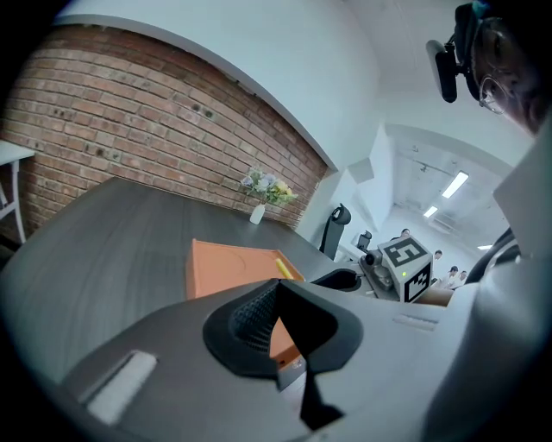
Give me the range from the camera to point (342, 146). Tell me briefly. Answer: About 96.3 cm.
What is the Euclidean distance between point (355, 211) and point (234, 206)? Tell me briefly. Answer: 231.1 cm or so.
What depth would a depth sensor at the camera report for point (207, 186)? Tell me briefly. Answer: 66.2 cm from the camera.
